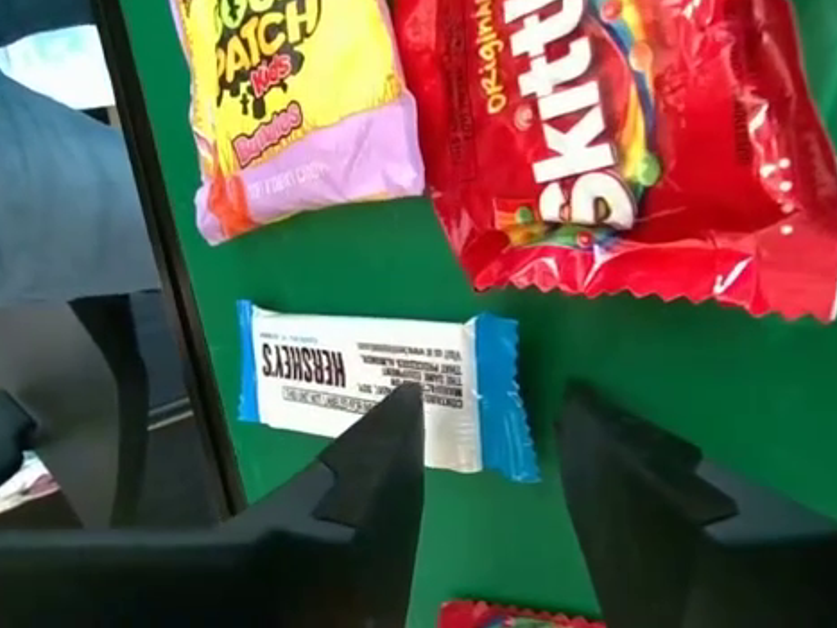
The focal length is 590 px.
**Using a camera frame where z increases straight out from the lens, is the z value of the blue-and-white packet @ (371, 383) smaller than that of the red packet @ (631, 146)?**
no

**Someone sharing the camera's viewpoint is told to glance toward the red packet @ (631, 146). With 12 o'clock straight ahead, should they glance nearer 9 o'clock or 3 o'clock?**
3 o'clock

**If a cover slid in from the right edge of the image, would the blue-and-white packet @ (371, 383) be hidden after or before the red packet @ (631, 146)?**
after

